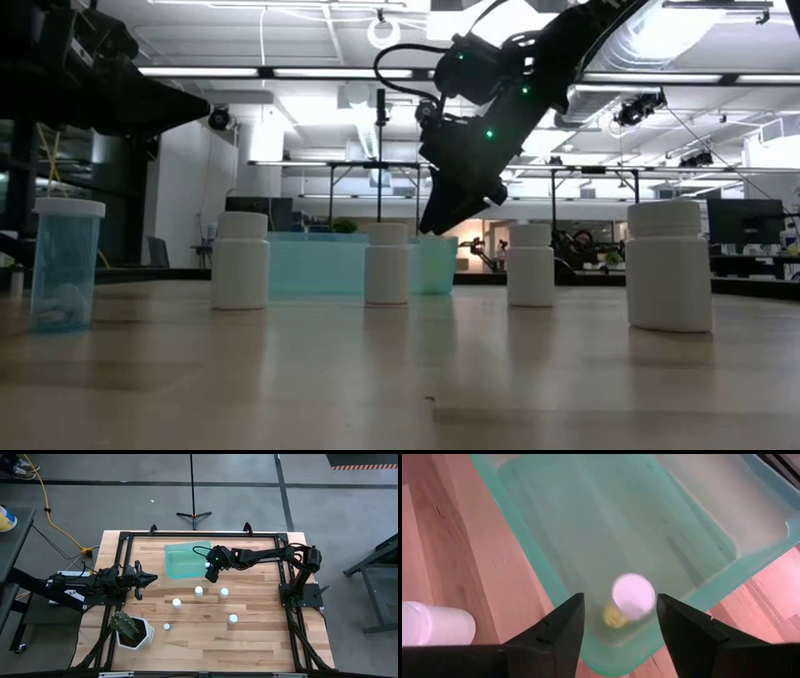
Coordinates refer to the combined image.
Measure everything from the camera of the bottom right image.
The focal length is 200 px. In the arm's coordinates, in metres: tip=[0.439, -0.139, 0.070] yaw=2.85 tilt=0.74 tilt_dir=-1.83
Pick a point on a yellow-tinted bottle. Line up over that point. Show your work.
Yellow-tinted bottle: pixel (629, 601)
Going straight down, the gripper lands at: (623, 602)
Offset right in the image ≈ 0.003 m
Offset up in the image ≈ 0.001 m
Image right, in the arm's axes = (cos(yaw), sin(yaw)) = (cos(2.85), sin(2.85)) = (-0.958, 0.287)
Image up, in the arm's axes = (-sin(yaw), cos(yaw)) = (-0.287, -0.958)
Move = offset right * image right + offset up * image up = 0.003 * (-0.958, 0.287) + 0.001 * (-0.287, -0.958) = (-0.003, 0.000) m
Target = tip + move = (0.439, -0.139) + (-0.003, 0.000) = (0.436, -0.139) m
Distance to move = sqrt((-0.003)^2 + 0.000^2) = 0.003 m
Lined up already (within 0.02 m)? 0.003 < 0.02, so yes
